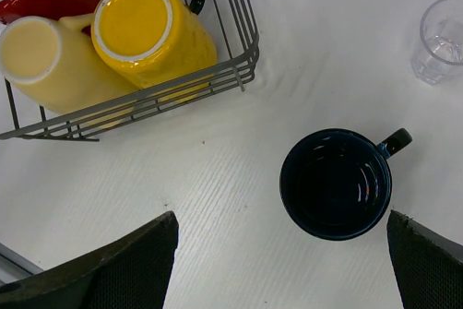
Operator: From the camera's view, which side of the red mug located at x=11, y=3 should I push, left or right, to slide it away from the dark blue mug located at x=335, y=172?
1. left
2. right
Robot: 2
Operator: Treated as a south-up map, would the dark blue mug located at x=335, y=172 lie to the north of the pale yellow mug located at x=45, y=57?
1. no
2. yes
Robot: 2
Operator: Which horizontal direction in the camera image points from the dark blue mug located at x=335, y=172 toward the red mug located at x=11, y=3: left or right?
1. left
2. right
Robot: 1
